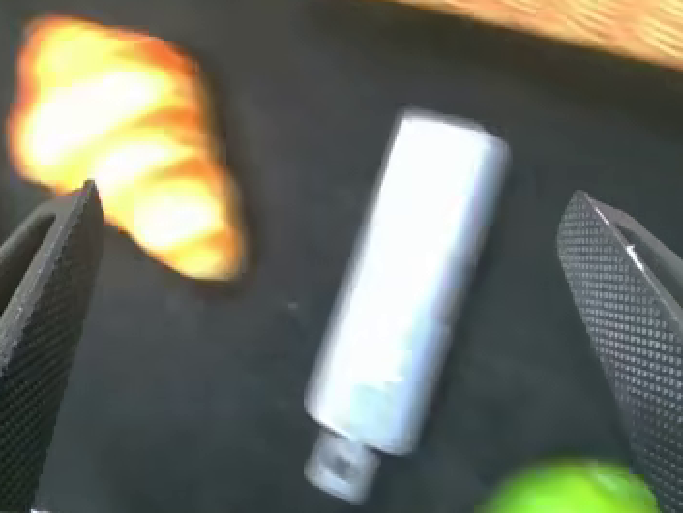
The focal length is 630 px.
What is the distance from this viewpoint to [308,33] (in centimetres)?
28.4

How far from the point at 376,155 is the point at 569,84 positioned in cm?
8.1

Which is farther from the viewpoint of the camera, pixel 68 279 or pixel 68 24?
pixel 68 24

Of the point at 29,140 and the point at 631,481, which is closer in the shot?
the point at 631,481

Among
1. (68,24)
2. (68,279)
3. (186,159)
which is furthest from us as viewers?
(68,24)

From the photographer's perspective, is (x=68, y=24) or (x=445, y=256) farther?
(x=68, y=24)

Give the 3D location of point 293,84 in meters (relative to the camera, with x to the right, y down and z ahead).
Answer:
(-0.022, -0.077, 0.280)

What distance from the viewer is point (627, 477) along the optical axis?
0.186 m

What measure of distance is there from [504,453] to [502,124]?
4.95 inches

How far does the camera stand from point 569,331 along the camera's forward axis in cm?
23.4

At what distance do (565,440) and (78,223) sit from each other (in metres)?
0.185

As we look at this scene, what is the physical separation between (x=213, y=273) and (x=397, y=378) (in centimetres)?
8.5

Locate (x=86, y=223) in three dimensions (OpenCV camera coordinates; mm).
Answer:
(-47, -6, 112)

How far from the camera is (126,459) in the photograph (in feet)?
0.835

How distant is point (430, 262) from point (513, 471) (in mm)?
79

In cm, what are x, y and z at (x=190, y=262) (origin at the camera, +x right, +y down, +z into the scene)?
(-6.1, 0.2, 25.0)

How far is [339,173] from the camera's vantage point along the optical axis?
0.265 m

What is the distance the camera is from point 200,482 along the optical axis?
0.247 m

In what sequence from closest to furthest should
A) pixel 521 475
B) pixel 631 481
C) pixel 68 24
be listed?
pixel 631 481 < pixel 521 475 < pixel 68 24

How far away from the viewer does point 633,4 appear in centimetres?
22.8

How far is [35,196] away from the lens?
0.293 m

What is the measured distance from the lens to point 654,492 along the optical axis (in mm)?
93

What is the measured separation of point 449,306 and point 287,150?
0.320 feet
